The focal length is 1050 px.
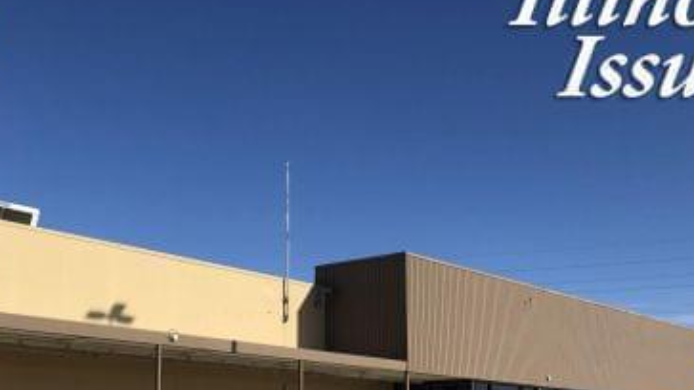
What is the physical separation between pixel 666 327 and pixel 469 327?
773 inches

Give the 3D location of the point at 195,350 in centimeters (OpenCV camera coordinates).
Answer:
(-363, 375, 2499)

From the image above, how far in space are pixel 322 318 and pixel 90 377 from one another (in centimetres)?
1047

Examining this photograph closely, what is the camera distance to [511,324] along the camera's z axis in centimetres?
3782

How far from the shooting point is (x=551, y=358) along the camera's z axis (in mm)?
39842

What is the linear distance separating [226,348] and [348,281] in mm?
9521

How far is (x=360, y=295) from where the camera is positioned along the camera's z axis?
3368 cm

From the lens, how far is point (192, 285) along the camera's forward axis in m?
29.1

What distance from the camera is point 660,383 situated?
161 ft

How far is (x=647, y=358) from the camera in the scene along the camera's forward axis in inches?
1907

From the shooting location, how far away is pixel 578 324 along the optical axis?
1670 inches

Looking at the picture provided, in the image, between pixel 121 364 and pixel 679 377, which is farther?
pixel 679 377

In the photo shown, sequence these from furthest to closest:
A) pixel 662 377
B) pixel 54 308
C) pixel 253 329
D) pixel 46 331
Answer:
pixel 662 377 > pixel 253 329 > pixel 54 308 > pixel 46 331

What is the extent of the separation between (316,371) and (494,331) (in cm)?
783

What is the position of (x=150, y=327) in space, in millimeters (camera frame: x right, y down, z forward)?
(-5191, 3504, 27342)

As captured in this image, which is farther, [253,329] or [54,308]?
[253,329]

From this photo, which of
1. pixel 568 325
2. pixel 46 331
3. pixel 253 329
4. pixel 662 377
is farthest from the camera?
pixel 662 377

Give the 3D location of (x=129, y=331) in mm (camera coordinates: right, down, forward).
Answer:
(-4813, 3020, 22873)

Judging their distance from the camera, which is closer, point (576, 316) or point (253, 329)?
point (253, 329)

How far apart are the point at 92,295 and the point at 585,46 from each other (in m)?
13.7

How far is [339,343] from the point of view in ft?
111

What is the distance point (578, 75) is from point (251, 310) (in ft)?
48.7

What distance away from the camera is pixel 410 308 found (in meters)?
32.4
